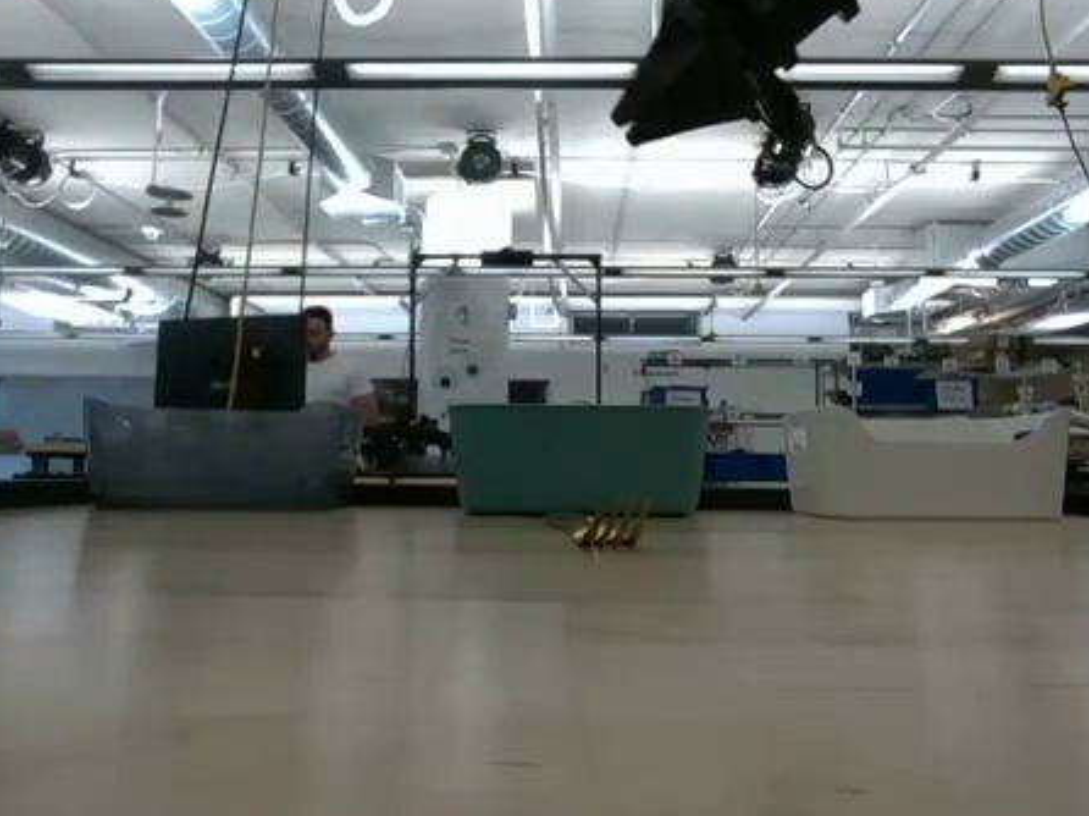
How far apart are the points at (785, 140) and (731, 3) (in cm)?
11.4
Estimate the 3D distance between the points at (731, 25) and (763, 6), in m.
0.020
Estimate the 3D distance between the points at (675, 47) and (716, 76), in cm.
4.1
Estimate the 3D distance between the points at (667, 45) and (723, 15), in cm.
4.2
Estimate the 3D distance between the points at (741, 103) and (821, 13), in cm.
6.3
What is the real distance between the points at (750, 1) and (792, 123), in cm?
9.0
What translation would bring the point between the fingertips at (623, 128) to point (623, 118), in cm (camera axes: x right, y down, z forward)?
-0.1, -0.1, -1.6
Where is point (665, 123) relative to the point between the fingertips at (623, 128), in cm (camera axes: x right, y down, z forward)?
2.5, -0.2, -0.2
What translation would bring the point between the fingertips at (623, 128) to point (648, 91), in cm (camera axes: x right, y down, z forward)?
1.2, -1.2, -2.8
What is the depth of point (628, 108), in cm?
47.3
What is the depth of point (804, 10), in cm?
44.2
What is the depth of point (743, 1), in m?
0.440
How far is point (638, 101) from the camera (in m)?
0.469
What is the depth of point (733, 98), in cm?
47.6
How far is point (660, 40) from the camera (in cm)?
46.2
